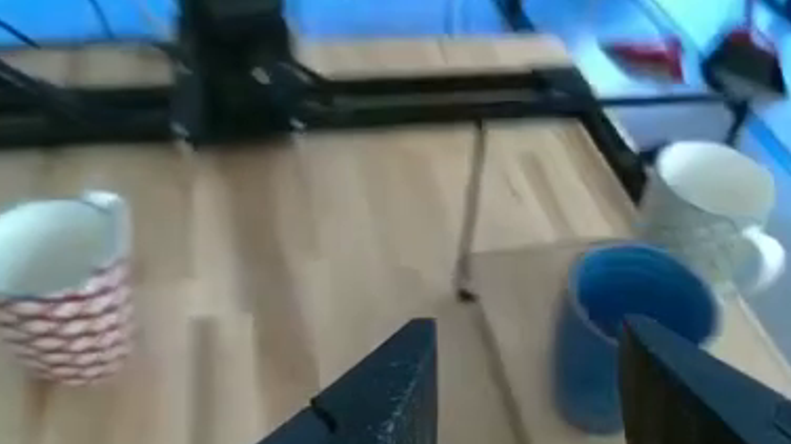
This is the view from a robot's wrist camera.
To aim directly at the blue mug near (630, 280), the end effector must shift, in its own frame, down.
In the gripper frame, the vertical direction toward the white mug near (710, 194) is down.
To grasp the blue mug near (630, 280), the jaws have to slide right.
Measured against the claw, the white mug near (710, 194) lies right.
